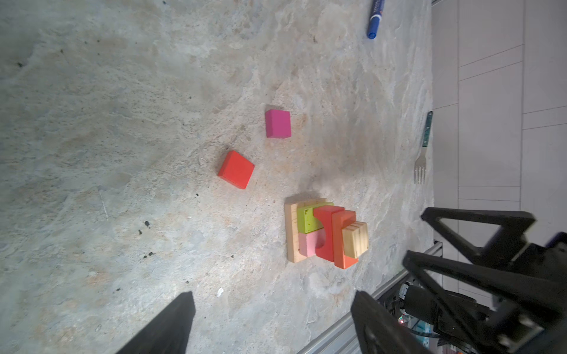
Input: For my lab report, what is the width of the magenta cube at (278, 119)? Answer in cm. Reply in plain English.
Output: The width across the magenta cube at (278, 119) works out to 3.2 cm.
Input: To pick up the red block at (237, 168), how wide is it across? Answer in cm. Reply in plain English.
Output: The real width of the red block at (237, 168) is roughly 3.3 cm.
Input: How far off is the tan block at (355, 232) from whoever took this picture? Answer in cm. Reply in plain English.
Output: In this image, the depth of the tan block at (355, 232) is roughly 21.8 cm.
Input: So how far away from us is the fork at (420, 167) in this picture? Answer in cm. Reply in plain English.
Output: Along the camera's viewing axis, the fork at (420, 167) is 53.6 cm out.
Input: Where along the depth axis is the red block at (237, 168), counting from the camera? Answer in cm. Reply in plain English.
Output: Seen from the camera, the red block at (237, 168) lies at a depth of 21.4 cm.
